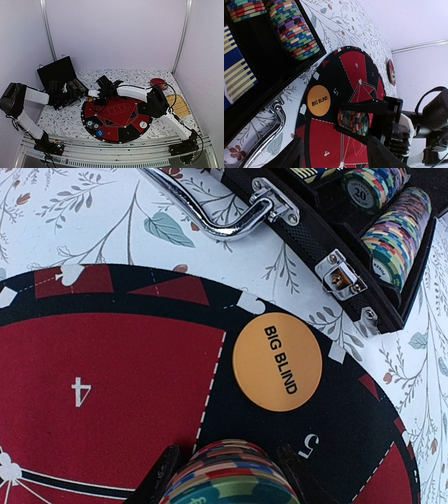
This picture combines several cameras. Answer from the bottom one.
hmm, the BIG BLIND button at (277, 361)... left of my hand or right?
right
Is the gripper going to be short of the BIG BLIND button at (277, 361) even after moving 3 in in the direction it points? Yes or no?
no
